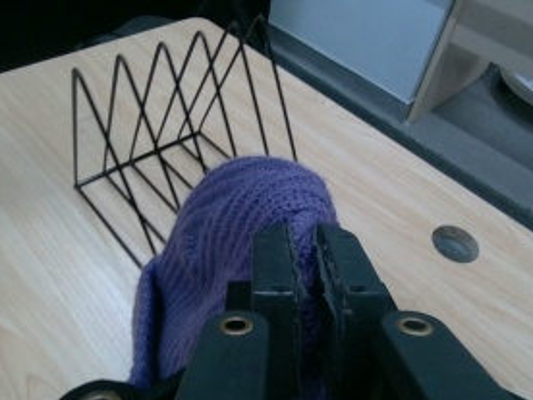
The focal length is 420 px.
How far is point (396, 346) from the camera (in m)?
0.07
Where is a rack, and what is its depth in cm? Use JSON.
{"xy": [170, 101], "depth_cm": 49.7}
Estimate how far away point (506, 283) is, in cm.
40.7
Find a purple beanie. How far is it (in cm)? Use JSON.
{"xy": [259, 192], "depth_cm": 13.4}
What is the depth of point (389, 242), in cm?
42.6
